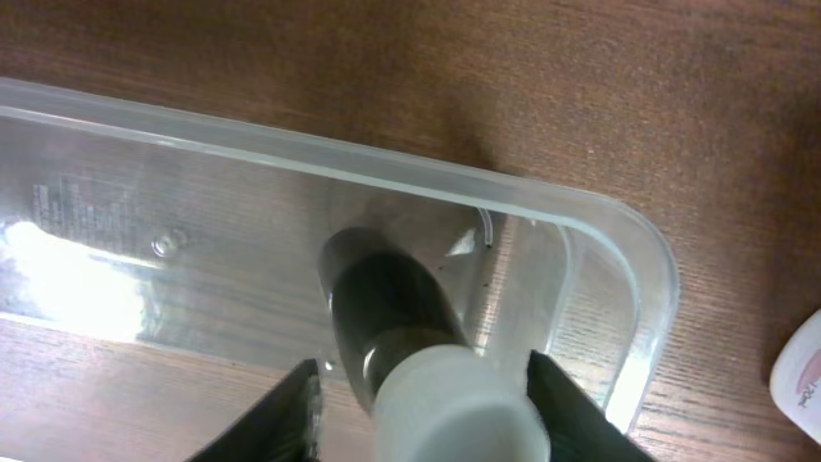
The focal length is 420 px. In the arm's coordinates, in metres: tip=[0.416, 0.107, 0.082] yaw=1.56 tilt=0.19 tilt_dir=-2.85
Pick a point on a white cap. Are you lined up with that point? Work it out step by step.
White cap: at (454, 415)
Spot straight below the gripper: (419, 260)
Gap right in the picture ≈ 0.010 m
Gap up in the picture ≈ 0.012 m (measured in the arm's xy plane; from this camera angle, the point appears below the landing spot)
Picture right, in the arm's axes = (cos(yaw), sin(yaw)) = (cos(1.56), sin(1.56)) = (0.011, 1.000)
Picture up, in the arm's axes = (-sin(yaw), cos(yaw)) = (-1.000, 0.011)
Move = gap right * picture right + gap up * picture up = 0.010 * (0.011, 1.000) + 0.012 * (-1.000, 0.011) = (-0.012, 0.010) m
New position = tip + move = (0.416, 0.107) + (-0.012, 0.010) = (0.404, 0.117) m
Distance to move = sqrt((-0.012)^2 + 0.010^2) = 0.016 m
Lined up (within 0.02 m)? 0.016 < 0.02, so yes
